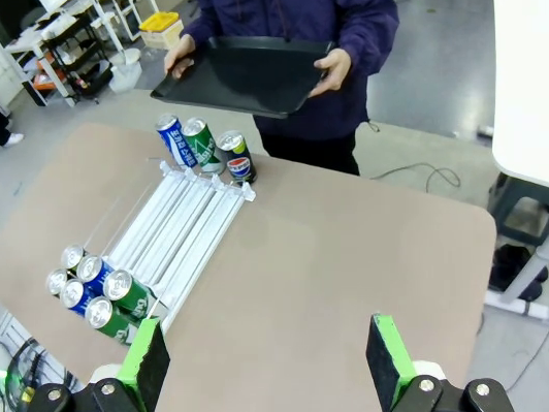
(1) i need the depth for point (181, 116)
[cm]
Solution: 240.2 centimeters.
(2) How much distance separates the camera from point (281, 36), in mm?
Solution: 750 millimeters.
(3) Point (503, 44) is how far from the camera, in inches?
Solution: 35.2 inches.
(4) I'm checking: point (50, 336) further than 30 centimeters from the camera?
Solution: Yes.
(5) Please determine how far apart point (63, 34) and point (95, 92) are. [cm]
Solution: 57.7 centimeters.
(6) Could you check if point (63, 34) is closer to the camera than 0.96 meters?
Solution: No.
